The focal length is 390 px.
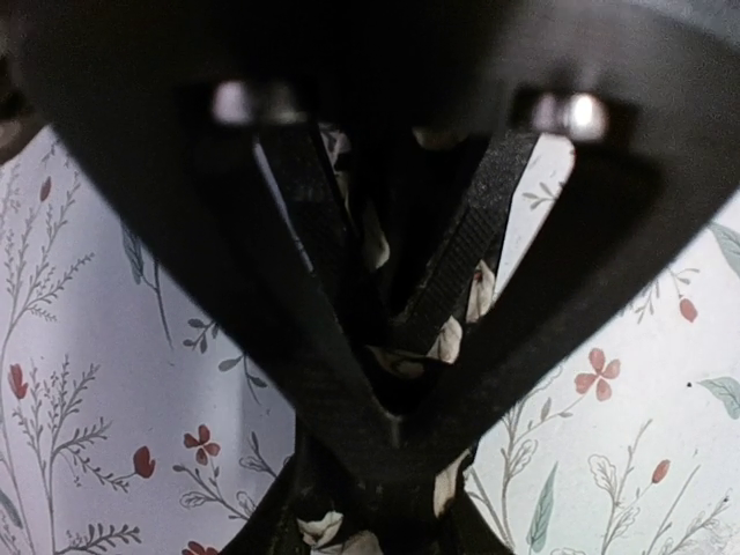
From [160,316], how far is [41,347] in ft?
0.212

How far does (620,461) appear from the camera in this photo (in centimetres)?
8.9

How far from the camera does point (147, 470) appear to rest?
105 millimetres

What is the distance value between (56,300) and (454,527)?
0.146m

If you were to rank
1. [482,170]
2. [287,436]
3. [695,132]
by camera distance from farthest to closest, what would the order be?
[287,436]
[482,170]
[695,132]

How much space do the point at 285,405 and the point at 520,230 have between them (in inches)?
3.08

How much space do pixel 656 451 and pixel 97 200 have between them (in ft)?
0.651

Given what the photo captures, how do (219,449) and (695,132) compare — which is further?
(219,449)

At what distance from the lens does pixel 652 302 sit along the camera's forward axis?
91mm

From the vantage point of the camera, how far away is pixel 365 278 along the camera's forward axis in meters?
0.089

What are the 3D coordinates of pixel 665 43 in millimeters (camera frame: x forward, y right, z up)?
(26, 29, 22)

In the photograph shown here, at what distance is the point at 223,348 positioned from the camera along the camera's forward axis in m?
0.105

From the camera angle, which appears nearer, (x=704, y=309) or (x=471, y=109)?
(x=471, y=109)

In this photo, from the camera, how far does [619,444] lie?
0.292 feet

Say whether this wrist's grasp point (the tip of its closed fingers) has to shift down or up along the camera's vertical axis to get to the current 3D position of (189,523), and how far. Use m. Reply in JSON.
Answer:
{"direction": "down", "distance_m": 0.030}

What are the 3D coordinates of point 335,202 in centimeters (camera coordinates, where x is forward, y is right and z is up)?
(7.7, -0.6, 1.4)

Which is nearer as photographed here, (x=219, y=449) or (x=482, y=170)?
(x=482, y=170)

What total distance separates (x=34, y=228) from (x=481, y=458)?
179mm

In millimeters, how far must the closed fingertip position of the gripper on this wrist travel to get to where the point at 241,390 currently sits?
41

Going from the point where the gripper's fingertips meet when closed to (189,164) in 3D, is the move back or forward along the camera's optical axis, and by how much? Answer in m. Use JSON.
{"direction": "back", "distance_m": 0.057}

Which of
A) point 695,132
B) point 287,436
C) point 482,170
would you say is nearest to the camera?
point 695,132

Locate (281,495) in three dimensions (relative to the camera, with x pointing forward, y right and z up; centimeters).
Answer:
(7.4, -1.8, -4.8)

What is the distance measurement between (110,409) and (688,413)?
0.607 feet

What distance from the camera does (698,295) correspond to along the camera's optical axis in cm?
8.9

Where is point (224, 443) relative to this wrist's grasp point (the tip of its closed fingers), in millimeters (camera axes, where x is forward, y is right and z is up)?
(9, -42, 2)

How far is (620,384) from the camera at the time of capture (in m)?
0.091

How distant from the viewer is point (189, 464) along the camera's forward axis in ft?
0.339
